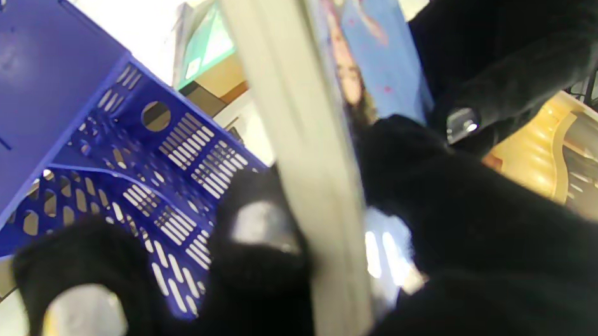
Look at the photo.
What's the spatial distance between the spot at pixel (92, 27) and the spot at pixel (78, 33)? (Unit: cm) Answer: 0.8
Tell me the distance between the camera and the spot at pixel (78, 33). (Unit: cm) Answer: 16.5
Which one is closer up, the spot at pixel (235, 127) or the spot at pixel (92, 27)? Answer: spot at pixel (92, 27)
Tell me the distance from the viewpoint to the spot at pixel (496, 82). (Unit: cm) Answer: 15.9
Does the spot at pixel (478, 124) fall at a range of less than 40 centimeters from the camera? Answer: yes
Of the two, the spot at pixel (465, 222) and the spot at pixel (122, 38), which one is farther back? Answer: spot at pixel (122, 38)
